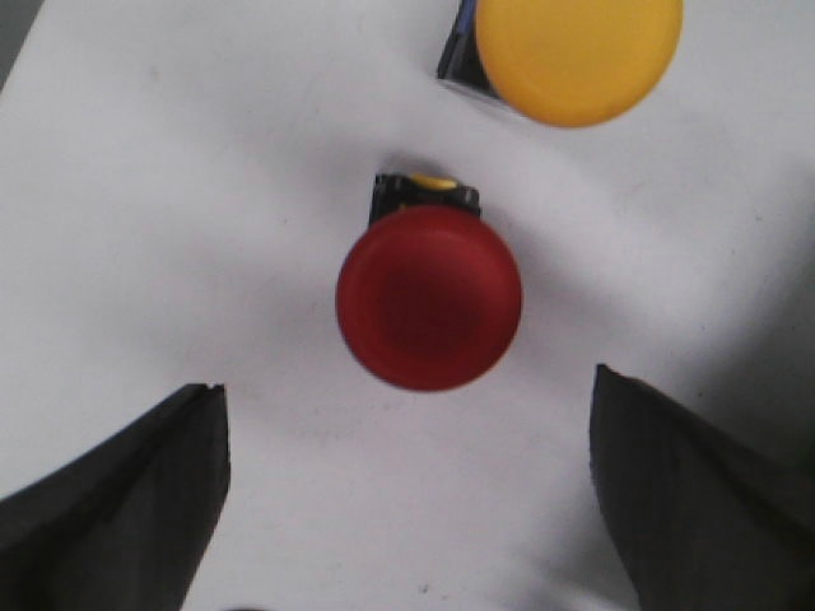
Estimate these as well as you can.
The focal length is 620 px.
I'm about to grab the red button at pixel (428, 297). How wide is it? No need to be exact.
Answer: 0.04 metres
Estimate the real-world distance between the red button at pixel (428, 297) and the yellow button at pixel (578, 54). No need to be exact.
Answer: 0.05 metres
Along the viewing direction, how far away is the red button at pixel (428, 297)? No need to be exact.
Answer: 0.13 metres
